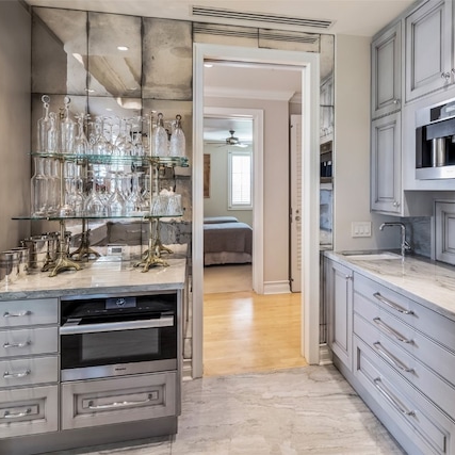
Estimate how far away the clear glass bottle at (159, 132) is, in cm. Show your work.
Edge pixels: (161, 112), (160, 157)
True size ≈ 29.0 cm
Size in pixels = √((161 − 160)² + (157 − 112)²) = 45 px
Focal length ≈ 380 px
Distance = focal length × true size / size in pixels = 380 × 29.0 / 45 = 244.9 cm
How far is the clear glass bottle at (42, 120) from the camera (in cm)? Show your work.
Edge pixels: (44, 94), (42, 153)
True size ≈ 34.7 cm
Size in pixels = √((44 − 42)² + (153 − 94)²) = 59 px
Distance = focal length × true size / size in pixels = 380 × 34.7 / 59 = 223.5 cm
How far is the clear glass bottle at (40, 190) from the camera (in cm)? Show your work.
Edge pixels: (39, 158), (39, 216)
True size ≈ 35.4 cm
Size in pixels = 216 − 158 = 58 px
Distance = focal length × true size / size in pixels = 380 × 35.4 / 58 = 231.9 cm
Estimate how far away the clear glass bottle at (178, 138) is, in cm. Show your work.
Edge pixels: (177, 114), (177, 157)
True size ≈ 28.5 cm
Size in pixels = 157 − 114 = 43 px
Distance = focal length × true size / size in pixels = 380 × 28.5 / 43 = 251.9 cm
